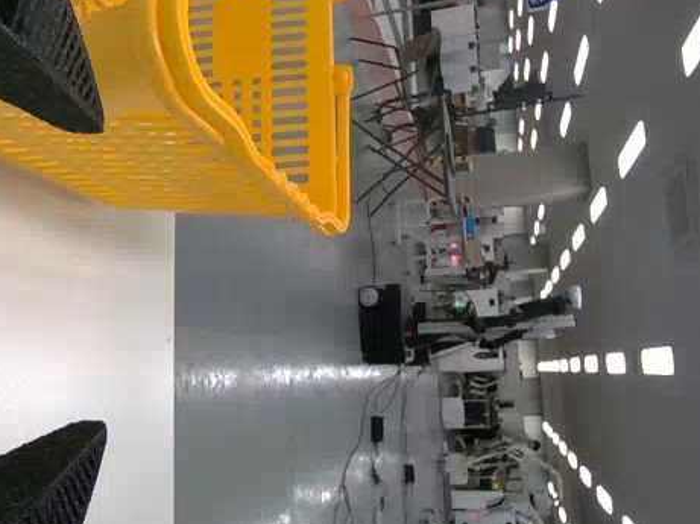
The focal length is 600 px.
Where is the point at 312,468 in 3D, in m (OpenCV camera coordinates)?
(-0.203, 1.102, 3.154)

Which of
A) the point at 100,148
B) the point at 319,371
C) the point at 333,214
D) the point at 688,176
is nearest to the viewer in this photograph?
the point at 100,148

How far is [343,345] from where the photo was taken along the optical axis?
4003 mm

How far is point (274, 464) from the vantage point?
265.6 cm

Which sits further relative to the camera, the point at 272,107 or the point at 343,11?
the point at 343,11

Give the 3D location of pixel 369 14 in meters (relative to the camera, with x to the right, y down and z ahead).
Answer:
(0.192, -2.439, 5.923)

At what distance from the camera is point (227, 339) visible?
2304mm

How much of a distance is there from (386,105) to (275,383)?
142.00 inches

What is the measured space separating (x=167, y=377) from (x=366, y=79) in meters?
5.204

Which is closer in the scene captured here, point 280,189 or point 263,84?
point 280,189

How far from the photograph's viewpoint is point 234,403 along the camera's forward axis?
7.610ft

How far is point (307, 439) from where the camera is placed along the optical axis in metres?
3.136

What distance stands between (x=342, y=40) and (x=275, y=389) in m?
3.111

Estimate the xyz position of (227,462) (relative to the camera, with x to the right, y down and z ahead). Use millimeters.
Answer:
(-458, 749, 2203)

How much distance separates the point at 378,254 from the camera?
5.446 m

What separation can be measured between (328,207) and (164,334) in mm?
214

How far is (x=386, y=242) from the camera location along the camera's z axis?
584.1cm

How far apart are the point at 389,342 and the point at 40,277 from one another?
4.104 meters

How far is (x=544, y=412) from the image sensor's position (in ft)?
25.667

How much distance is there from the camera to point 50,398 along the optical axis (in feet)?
1.299

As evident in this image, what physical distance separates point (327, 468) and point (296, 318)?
96.0 cm

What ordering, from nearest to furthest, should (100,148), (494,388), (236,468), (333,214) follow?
(100,148)
(333,214)
(236,468)
(494,388)
